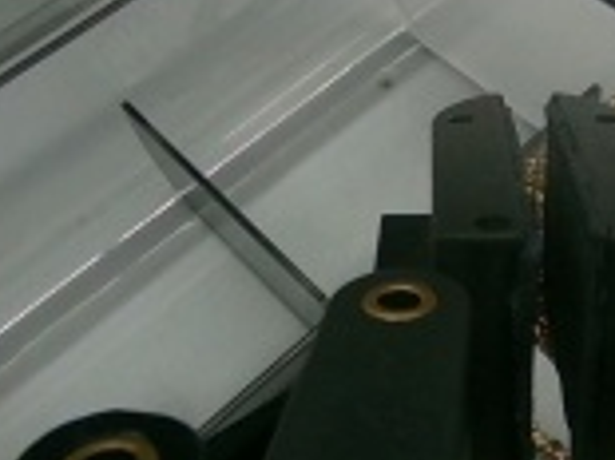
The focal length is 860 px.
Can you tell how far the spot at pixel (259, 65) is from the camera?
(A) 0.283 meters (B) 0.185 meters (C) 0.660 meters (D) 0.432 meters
B
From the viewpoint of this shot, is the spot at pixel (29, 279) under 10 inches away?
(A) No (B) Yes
B
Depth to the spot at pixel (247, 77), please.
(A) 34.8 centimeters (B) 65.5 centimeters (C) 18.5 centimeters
C
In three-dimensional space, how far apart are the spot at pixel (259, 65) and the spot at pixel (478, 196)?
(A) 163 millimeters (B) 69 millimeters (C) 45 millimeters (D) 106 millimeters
D
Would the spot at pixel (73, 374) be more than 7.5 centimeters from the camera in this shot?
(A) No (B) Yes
B
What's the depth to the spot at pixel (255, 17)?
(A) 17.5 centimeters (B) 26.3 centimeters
A
